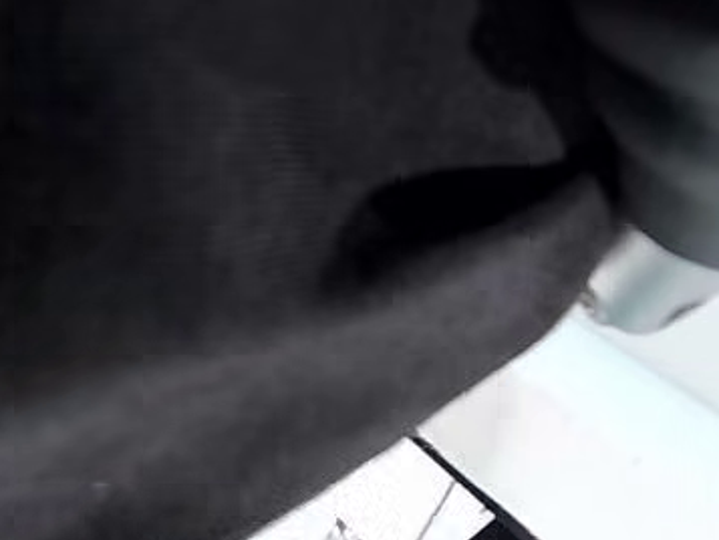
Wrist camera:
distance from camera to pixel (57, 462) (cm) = 6.9
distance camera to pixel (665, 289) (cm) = 9.5
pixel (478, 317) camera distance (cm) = 8.0
